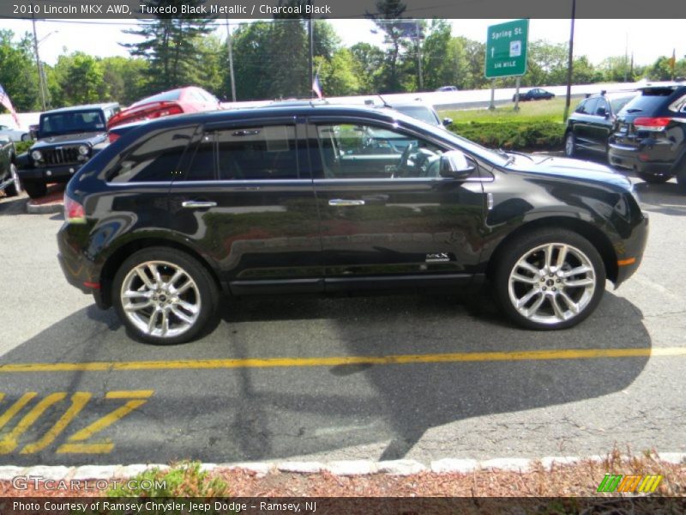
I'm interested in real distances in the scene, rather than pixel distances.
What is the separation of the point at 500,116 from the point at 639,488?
34092mm

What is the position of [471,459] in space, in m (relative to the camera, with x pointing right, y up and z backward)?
(0.63, -0.99, -2.89)

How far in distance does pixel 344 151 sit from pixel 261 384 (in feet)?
6.13

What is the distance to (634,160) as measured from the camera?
386 inches

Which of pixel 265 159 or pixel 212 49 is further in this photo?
pixel 212 49

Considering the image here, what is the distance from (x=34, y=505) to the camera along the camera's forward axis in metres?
2.65

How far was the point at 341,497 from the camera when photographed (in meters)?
2.62

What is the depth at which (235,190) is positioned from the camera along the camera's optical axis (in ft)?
14.4

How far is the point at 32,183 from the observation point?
11.3 meters

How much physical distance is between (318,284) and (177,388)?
1276 millimetres

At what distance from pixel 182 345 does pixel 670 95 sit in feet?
29.3

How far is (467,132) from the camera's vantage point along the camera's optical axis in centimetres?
1639

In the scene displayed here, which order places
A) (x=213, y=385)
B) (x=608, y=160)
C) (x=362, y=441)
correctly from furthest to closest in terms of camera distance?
(x=608, y=160), (x=213, y=385), (x=362, y=441)

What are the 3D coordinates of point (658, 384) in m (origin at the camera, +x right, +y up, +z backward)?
(1.99, -0.80, -3.71)

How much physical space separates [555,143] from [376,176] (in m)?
12.7

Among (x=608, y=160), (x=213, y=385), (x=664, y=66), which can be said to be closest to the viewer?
(x=213, y=385)

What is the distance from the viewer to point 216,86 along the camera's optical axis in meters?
64.0

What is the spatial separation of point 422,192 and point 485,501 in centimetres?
239

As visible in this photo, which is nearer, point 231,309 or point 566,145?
point 231,309

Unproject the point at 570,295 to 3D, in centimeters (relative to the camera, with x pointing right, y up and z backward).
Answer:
(178, -30, -461)

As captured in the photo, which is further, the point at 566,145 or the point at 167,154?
the point at 566,145

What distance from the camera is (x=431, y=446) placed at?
3.18m

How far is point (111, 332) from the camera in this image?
5.00 meters
